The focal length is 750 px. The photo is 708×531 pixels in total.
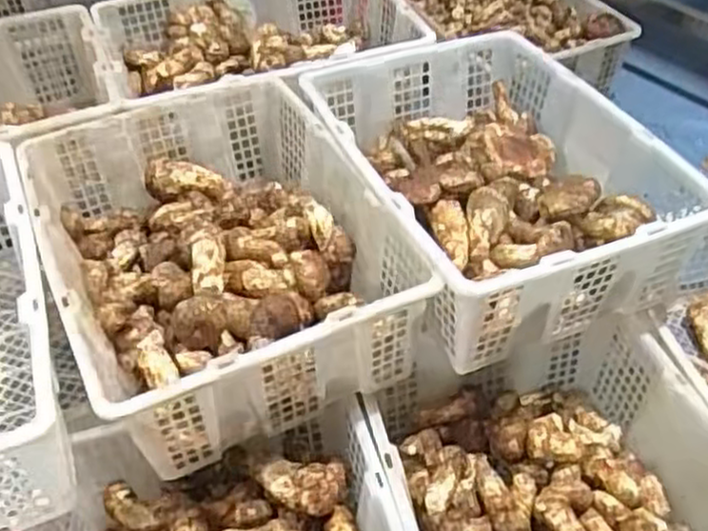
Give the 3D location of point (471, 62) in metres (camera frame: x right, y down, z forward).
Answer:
(0.171, -0.296, 1.086)

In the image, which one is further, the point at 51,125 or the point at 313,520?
the point at 51,125

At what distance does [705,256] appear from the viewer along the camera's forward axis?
107.2 cm

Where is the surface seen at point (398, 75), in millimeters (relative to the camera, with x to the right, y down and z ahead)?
(63, -267, 1055)

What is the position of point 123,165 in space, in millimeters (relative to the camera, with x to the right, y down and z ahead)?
(-295, -129, 972)

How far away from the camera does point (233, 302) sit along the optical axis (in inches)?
33.45

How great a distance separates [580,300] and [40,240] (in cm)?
59.0

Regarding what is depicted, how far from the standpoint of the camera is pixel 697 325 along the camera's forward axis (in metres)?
1.05

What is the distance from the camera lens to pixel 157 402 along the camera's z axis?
0.65 m

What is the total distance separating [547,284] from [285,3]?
30.73 inches

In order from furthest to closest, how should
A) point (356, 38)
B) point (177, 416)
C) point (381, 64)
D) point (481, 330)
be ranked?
point (356, 38), point (381, 64), point (481, 330), point (177, 416)

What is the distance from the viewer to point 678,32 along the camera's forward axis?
1460 millimetres

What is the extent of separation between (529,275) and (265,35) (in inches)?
27.34

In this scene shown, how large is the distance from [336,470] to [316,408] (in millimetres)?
84

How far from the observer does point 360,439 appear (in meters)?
0.80

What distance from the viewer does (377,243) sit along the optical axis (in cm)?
86.2

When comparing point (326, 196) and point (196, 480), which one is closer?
point (196, 480)

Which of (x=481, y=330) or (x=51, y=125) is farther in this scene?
(x=51, y=125)

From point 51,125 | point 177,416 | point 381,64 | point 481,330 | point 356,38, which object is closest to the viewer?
point 177,416

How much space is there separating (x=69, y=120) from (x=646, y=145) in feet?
2.30

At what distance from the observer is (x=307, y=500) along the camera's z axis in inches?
31.36

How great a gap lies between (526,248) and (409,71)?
35.6 cm

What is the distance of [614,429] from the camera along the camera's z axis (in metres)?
0.92
